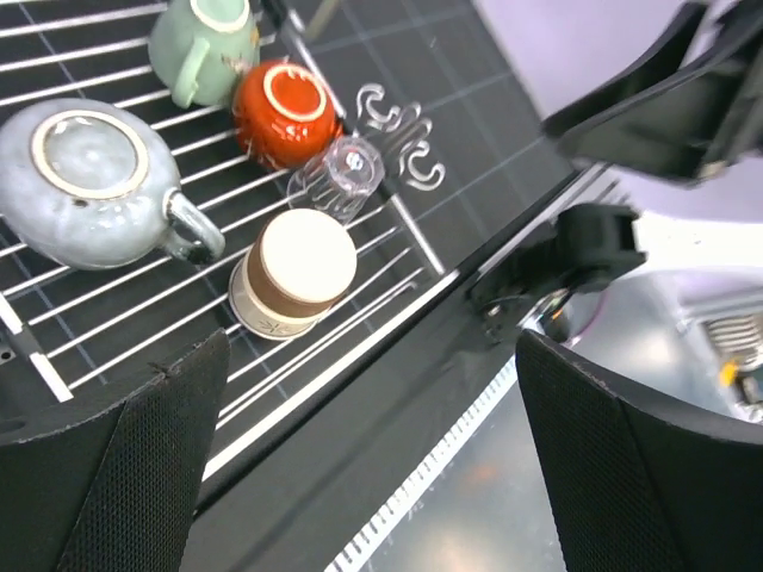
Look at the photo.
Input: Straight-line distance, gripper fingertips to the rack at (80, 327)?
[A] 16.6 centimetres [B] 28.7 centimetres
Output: [B]
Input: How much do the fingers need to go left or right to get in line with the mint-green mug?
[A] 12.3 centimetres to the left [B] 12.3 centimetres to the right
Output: [A]
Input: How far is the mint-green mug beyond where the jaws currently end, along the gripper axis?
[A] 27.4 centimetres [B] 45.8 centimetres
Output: [A]
